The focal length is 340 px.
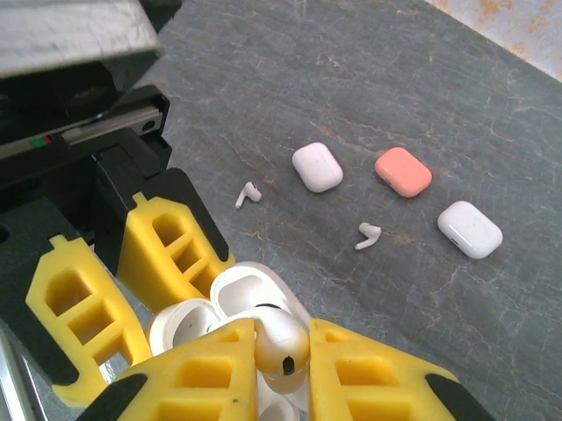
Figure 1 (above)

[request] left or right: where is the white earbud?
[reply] Right
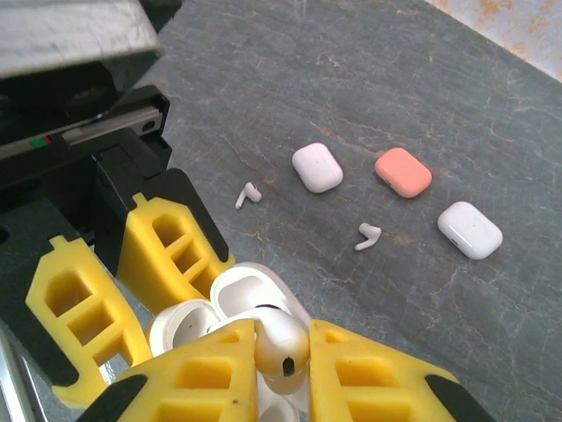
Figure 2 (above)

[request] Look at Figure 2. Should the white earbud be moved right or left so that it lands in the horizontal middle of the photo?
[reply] Left
